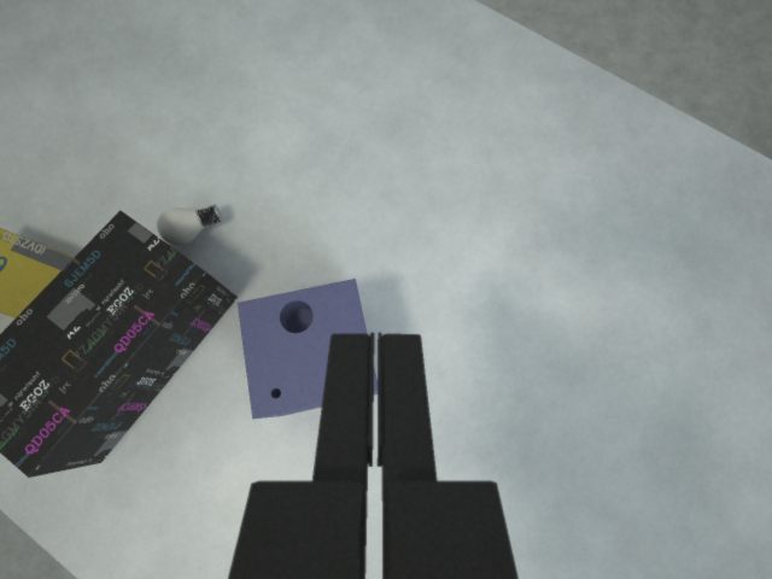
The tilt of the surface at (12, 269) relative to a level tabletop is 0°.
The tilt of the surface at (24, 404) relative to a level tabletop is 0°.
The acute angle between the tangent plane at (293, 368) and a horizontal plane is 0°.
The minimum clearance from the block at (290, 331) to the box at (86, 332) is 3 centimeters.
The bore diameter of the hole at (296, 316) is 2 centimeters.
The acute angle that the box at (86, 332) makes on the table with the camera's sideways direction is 55°.
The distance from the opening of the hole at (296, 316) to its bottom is 2 centimeters.
